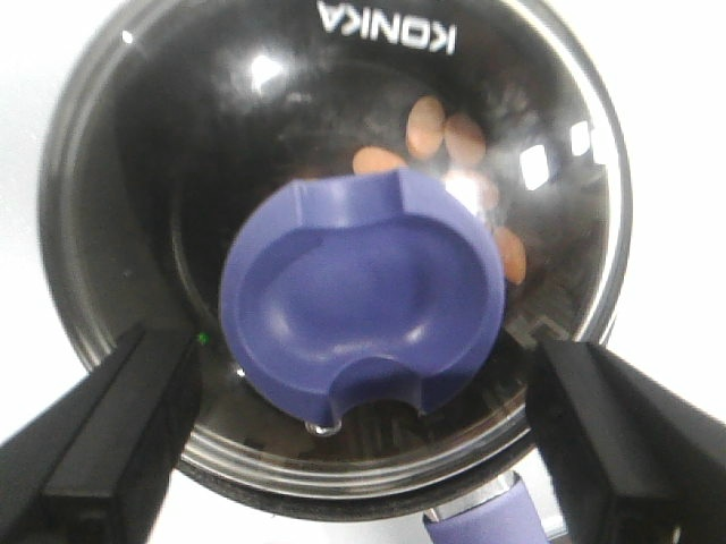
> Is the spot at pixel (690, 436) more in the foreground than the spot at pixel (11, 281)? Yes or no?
Yes
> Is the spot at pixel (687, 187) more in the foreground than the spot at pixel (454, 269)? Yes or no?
No
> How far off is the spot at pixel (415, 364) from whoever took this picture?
12.3 cm
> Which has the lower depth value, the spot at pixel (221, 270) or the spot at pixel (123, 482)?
The spot at pixel (123, 482)
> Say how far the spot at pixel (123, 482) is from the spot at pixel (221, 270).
17.7 cm
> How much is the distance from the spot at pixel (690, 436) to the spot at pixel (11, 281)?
26.8 cm
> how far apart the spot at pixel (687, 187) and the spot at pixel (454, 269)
19.7 cm
